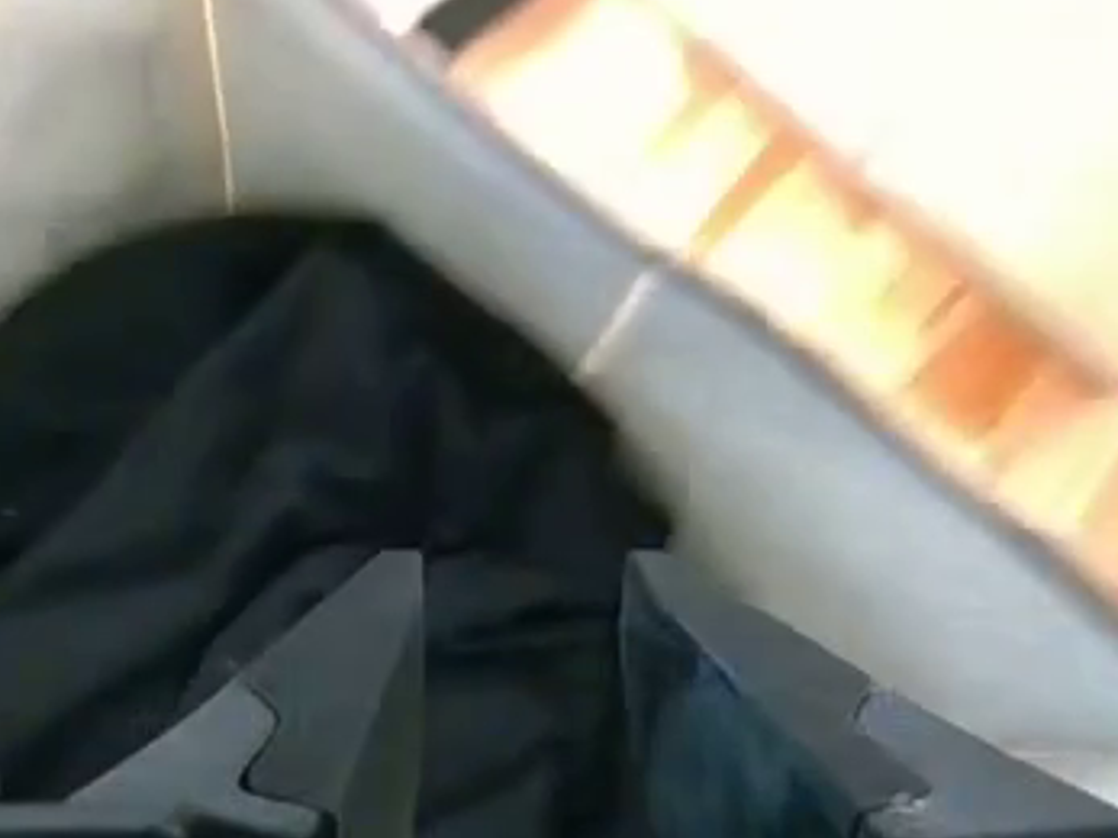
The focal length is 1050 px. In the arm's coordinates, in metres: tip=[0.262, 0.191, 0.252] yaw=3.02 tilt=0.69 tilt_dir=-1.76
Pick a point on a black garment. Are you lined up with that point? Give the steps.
Black garment: at (275, 446)
Where the gripper would land if lowered straight down: (460, 702)
Error right in the picture ≈ -0.042 m
Error up in the picture ≈ 0.058 m
Picture right, in the arm's axes = (cos(yaw), sin(yaw)) = (cos(3.02), sin(3.02)) = (-0.993, 0.121)
Picture up, in the arm's axes = (-sin(yaw), cos(yaw)) = (-0.121, -0.993)
Move = error right * picture right + error up * picture up = -0.042 * (-0.993, 0.121) + 0.058 * (-0.121, -0.993) = (0.035, -0.063) m
Goal = tip + move = (0.262, 0.191) + (0.035, -0.063) = (0.297, 0.128) m
Length of the move = sqrt(0.035^2 + (-0.063)^2) = 0.072 m
Lined up (within 0.02 m)? 0.072 >= 0.02, so no
